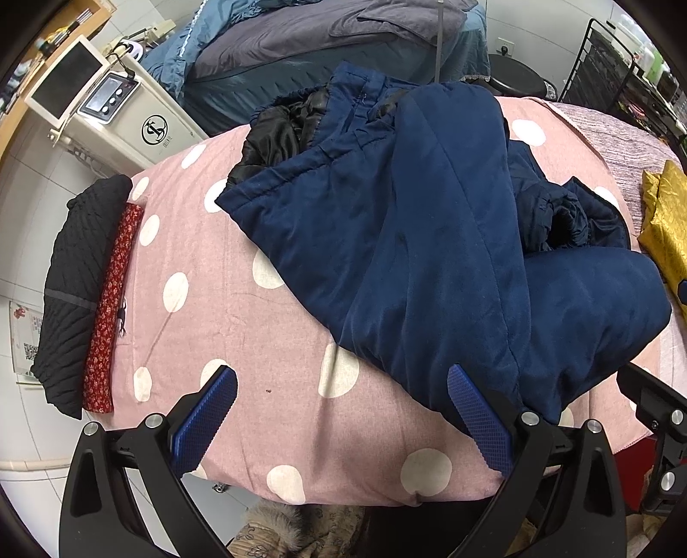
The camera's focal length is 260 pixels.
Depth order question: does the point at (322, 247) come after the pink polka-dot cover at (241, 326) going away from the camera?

nope

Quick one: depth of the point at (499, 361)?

The point at (499, 361) sits about 0.112 m away.

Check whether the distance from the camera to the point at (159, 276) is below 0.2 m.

nope

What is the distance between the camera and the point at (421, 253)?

I'd say 0.158 m.

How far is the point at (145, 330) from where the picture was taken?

Close to 0.395 m.

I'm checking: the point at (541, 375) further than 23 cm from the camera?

nope

